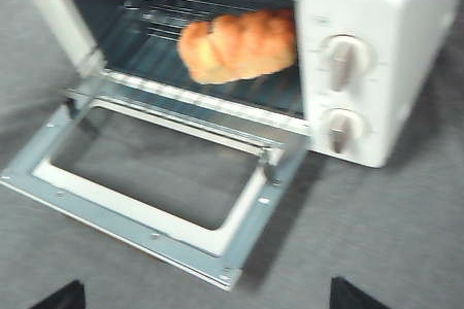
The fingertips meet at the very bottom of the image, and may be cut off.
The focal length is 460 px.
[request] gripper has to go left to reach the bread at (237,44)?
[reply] Nope
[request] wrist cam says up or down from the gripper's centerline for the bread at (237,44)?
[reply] Up
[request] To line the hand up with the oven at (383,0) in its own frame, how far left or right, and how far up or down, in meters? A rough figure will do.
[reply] Right 0.10 m, up 0.07 m
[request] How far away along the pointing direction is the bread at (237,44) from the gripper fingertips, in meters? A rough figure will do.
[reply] Approximately 0.31 m
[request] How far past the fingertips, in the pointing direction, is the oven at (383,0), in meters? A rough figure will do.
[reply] Approximately 0.19 m
